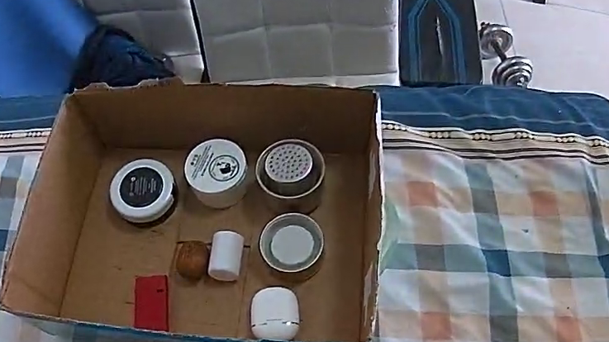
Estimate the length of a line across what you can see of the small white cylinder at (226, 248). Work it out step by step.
Real size ≈ 5.1 cm
Edges: (221, 281), (229, 230)
Apparent size = √((229 − 221)² + (281 − 230)²) = 52 px
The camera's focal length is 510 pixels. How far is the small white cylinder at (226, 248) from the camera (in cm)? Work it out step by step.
Depth = focal length × real size ÷ apparent size = 510 × 5.1 ÷ 52 = 50.0 cm
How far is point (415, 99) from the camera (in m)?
0.582
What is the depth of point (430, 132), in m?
0.560
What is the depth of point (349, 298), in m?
0.489
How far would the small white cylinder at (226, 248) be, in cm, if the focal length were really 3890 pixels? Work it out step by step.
Depth = focal length × real size ÷ apparent size = 3890 × 5.1 ÷ 52 = 381.5 cm
